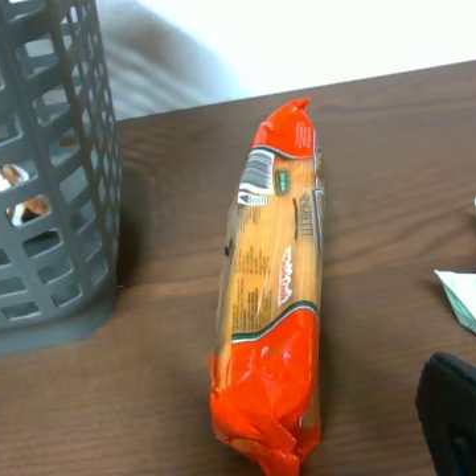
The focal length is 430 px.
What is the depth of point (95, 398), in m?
0.264
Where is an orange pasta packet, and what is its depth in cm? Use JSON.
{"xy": [263, 361], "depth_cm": 19.8}
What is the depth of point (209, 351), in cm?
27.8
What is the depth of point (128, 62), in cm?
55.4
